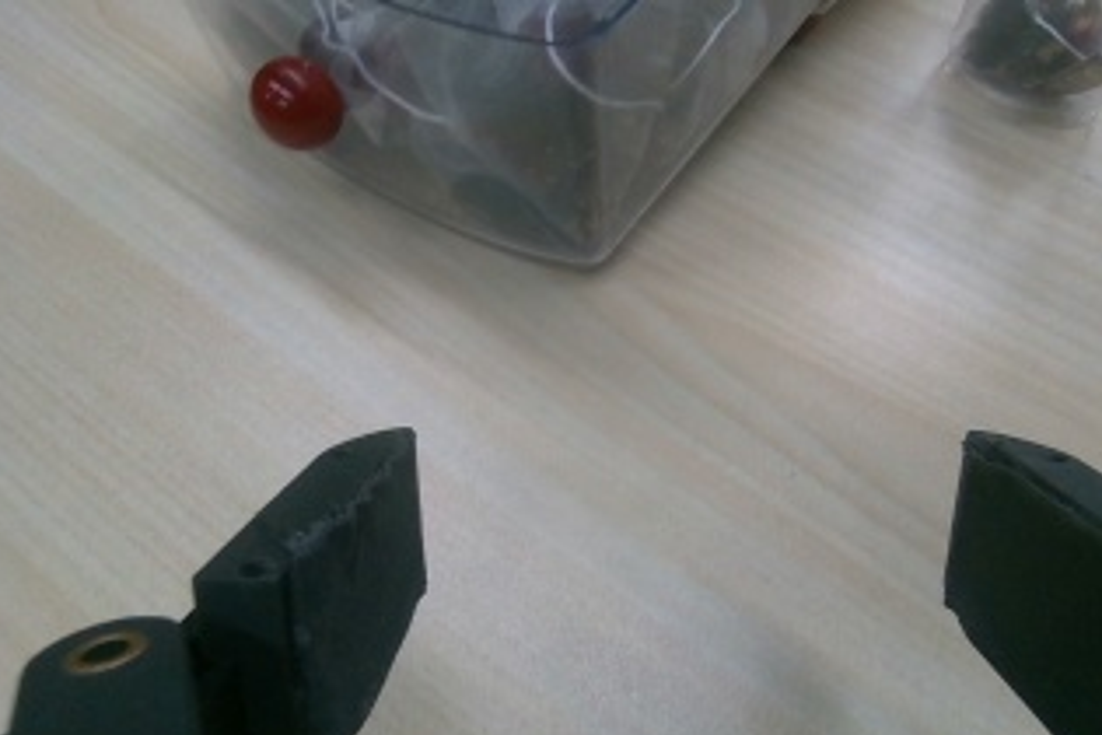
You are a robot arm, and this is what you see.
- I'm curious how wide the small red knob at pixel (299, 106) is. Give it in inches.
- 0.7 in
